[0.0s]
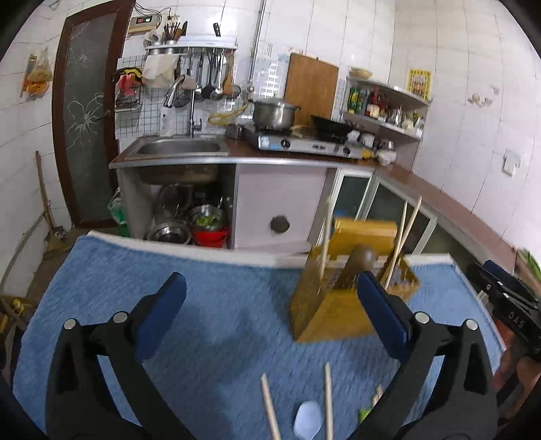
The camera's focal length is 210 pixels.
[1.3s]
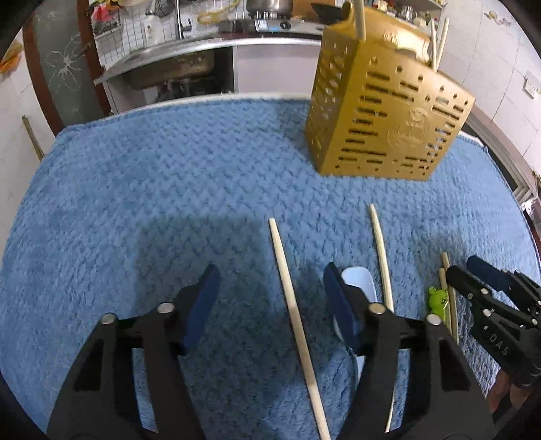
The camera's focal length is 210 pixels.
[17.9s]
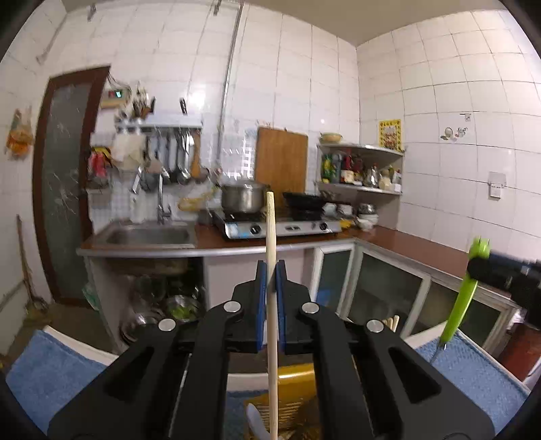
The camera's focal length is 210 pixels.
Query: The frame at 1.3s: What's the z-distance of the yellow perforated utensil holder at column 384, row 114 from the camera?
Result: 5.3 inches
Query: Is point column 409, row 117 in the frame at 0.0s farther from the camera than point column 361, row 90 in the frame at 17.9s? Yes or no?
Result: no
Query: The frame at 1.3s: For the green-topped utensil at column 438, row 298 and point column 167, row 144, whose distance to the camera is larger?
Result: point column 167, row 144
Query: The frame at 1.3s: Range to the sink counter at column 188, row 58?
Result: 26.4 inches
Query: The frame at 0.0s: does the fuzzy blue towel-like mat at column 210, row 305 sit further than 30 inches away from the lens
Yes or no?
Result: no
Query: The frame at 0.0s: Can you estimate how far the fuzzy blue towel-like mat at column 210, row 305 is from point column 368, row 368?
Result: 10.5 inches
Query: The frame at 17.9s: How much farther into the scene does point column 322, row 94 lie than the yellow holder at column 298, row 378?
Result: 57.4 inches
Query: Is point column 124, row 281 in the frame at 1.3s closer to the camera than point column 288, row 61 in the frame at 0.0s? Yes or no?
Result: yes
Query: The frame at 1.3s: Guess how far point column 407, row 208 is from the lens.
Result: 7.0 inches
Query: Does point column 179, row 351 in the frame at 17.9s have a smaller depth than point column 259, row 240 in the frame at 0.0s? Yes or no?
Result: yes
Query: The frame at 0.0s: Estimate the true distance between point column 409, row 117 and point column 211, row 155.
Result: 60.5 inches
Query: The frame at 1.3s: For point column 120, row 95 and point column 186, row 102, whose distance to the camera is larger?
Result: point column 120, row 95
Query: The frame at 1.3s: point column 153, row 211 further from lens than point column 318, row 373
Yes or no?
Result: yes
